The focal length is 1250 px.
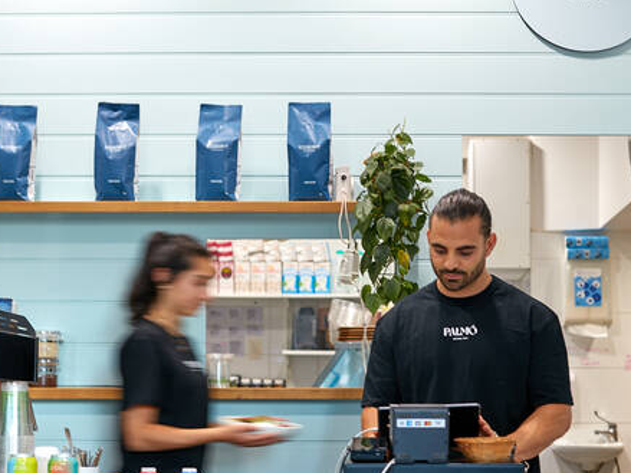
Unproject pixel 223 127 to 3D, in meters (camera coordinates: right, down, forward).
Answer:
(-0.32, -0.38, 4.41)

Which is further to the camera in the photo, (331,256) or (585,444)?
(585,444)

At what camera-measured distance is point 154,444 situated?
10.3ft

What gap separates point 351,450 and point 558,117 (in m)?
2.26

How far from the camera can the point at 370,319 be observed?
14.2 feet

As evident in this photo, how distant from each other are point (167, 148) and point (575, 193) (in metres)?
3.57

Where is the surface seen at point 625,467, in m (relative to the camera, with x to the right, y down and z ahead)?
(1.87, 1.40, 7.42)

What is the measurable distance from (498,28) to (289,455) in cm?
173

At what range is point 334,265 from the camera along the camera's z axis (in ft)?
14.5

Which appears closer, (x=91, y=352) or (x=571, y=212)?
(x=91, y=352)

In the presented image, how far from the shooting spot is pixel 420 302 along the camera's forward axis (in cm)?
354

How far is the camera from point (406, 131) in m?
4.58

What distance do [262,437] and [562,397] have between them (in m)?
0.86

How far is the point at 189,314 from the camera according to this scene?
3301 millimetres

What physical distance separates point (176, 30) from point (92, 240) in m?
0.83

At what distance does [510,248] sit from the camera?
723cm

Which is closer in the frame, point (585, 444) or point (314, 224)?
point (314, 224)

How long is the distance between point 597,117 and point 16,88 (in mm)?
2144

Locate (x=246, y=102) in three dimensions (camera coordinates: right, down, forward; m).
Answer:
(-0.25, -0.49, 4.62)

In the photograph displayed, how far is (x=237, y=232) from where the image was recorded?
14.9 feet

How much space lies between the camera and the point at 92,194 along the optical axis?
461 cm
